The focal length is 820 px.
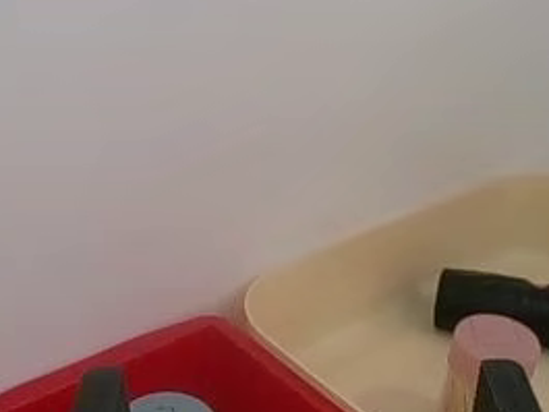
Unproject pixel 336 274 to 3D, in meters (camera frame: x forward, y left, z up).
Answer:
(0.593, -0.045, -0.050)

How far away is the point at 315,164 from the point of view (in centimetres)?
54.3

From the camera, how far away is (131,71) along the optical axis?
414 mm

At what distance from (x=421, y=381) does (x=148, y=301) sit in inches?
8.85

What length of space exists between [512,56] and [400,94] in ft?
0.418

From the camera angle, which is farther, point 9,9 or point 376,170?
point 376,170

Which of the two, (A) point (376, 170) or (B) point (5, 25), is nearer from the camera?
(B) point (5, 25)

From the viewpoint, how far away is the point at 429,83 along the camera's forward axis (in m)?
0.590

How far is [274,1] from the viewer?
0.461 m

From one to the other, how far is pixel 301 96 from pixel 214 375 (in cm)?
18.0

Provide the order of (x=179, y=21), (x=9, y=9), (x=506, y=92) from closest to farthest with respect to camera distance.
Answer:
(x=9, y=9)
(x=179, y=21)
(x=506, y=92)

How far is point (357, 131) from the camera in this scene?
560 millimetres

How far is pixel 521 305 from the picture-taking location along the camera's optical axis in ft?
2.034

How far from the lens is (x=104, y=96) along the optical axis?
1.339 ft

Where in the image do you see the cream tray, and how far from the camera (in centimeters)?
(342, 299), 60.6 centimeters

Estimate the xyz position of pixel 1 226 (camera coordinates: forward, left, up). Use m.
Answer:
(0.392, 0.130, -0.010)

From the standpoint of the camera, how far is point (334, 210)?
576 millimetres

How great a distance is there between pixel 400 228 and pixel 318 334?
4.31 inches
